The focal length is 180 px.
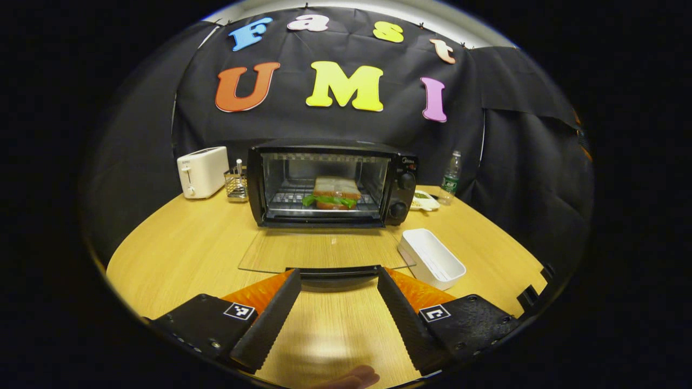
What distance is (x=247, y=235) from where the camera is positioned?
12.02 inches

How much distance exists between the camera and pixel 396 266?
26.4 cm

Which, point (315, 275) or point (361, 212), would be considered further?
point (361, 212)

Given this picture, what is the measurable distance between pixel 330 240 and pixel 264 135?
569mm

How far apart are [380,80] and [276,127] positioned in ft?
1.677

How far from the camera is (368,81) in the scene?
22.94 inches

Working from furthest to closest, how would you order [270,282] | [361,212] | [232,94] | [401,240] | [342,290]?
1. [232,94]
2. [361,212]
3. [401,240]
4. [342,290]
5. [270,282]

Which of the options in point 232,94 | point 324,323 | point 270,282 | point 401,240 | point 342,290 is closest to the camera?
point 270,282

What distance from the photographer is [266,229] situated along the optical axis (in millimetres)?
331

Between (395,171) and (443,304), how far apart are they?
10.74 inches

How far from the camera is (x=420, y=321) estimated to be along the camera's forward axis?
0.197ft

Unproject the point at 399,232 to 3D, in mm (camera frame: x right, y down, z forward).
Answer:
(124, 83, 361)

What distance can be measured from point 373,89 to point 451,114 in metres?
0.432

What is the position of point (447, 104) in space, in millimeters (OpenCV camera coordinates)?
(529, -544, 633)

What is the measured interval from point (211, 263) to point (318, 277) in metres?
0.197

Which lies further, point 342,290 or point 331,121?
point 331,121

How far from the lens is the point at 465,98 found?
618mm

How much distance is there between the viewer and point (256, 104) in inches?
21.68

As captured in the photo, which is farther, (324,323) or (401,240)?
(401,240)

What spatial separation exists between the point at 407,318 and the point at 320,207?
11.23 inches

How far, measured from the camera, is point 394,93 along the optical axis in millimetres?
610

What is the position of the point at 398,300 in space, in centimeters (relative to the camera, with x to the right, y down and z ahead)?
(3.6, 7.7, 9.2)

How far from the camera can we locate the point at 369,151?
0.287 meters
